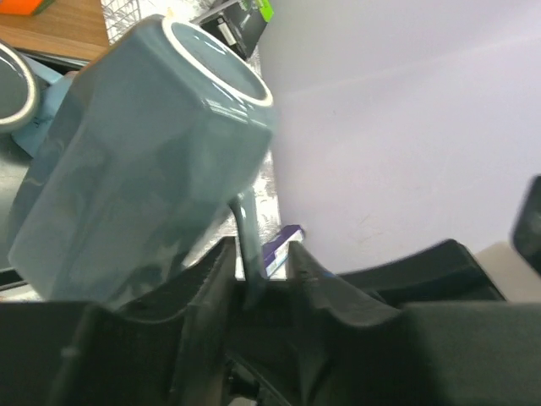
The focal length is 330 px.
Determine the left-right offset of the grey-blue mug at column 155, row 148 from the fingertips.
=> left 0.032 m
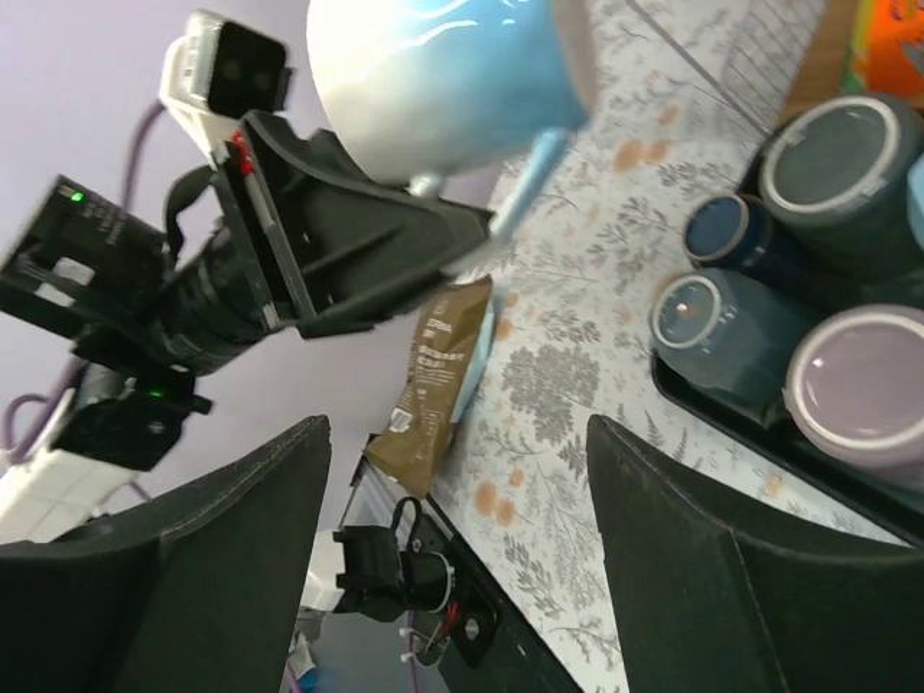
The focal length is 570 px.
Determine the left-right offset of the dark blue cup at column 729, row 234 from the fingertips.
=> right 0.179 m
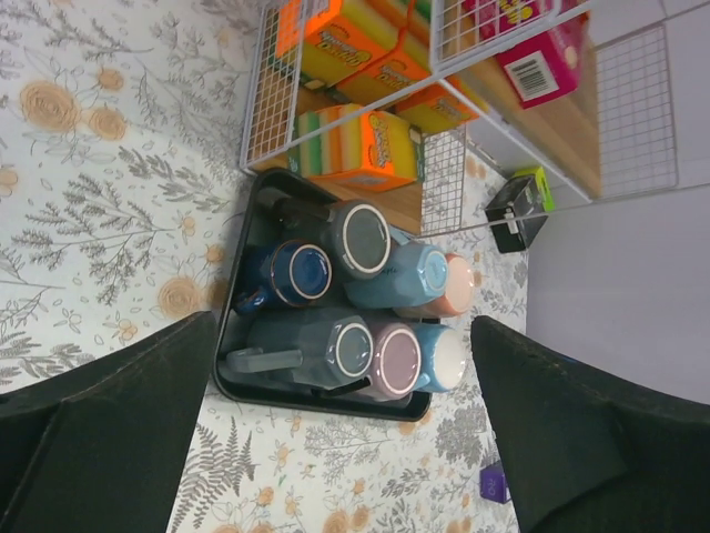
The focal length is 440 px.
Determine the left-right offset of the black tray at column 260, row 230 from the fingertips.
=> left 0.091 m
